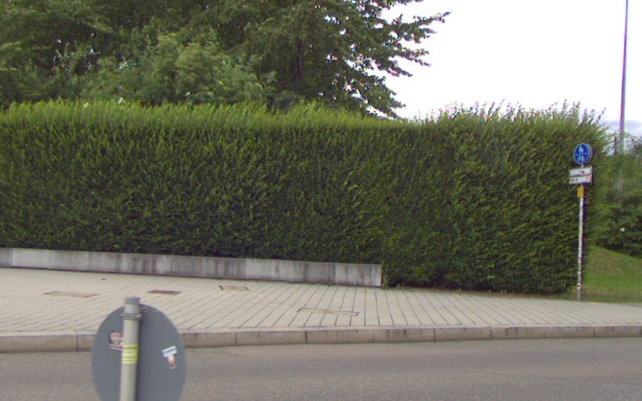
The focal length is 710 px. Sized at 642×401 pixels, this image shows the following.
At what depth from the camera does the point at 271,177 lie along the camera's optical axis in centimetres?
1676

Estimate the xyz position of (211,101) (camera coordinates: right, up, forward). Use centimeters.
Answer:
(-289, 249, 1842)

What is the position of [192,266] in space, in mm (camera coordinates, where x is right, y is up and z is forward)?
(-3050, -1495, 16551)

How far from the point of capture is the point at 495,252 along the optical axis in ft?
54.9

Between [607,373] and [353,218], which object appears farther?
[353,218]

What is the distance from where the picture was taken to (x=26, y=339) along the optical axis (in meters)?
7.73

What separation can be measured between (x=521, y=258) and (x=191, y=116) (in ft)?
26.7

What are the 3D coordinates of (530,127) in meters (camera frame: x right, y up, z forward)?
(4.52, 1.53, 16.91)

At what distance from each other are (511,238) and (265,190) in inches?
217

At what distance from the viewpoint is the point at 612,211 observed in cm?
3454

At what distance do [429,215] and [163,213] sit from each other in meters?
6.19

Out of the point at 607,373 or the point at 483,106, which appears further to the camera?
the point at 483,106

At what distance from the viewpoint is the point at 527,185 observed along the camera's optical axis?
16623 millimetres

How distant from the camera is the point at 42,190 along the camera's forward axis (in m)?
16.8

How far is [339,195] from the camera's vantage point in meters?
16.6

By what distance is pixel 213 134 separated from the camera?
55.5ft

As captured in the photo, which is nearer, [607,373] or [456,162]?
[607,373]

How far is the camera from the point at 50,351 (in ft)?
25.3

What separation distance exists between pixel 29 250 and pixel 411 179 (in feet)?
30.7

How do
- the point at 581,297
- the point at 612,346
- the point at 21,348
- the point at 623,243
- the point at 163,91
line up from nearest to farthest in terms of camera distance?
the point at 21,348, the point at 612,346, the point at 581,297, the point at 163,91, the point at 623,243

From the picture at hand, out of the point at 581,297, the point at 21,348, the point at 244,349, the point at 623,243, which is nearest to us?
the point at 21,348

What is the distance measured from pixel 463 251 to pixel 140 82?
10007mm

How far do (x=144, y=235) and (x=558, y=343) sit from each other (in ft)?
33.1
